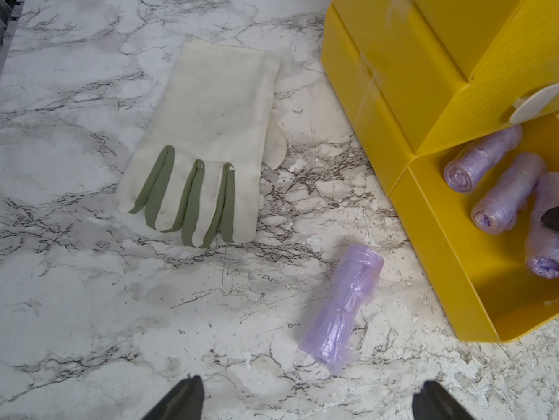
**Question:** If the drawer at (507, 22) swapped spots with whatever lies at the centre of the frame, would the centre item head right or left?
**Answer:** right

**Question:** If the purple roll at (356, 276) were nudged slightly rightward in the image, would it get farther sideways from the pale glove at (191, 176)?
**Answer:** yes

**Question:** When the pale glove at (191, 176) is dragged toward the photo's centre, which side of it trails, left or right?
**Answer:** left

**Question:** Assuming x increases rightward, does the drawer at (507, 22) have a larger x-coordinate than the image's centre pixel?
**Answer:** yes

